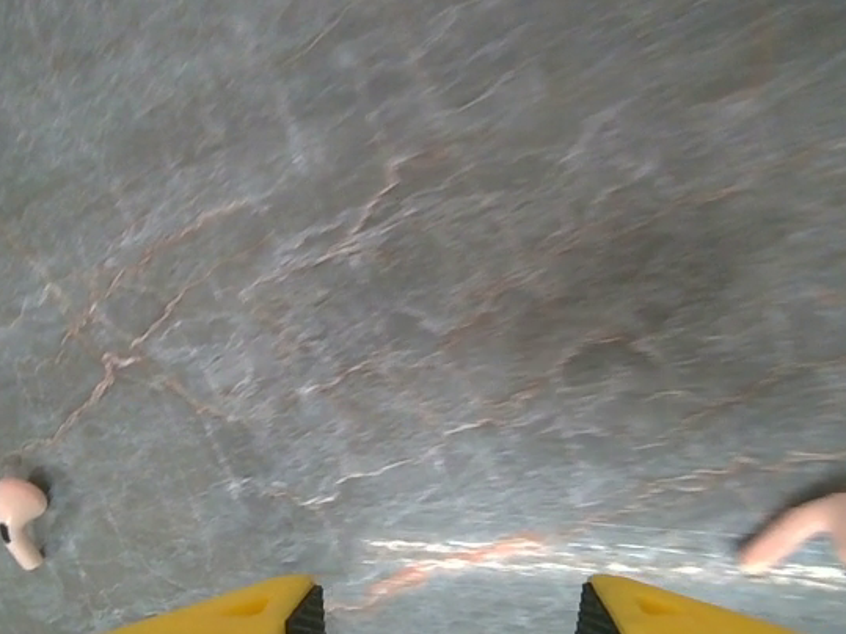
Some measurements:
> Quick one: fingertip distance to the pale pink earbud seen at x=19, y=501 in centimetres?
16.7
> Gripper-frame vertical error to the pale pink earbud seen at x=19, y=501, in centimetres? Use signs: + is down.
4.8
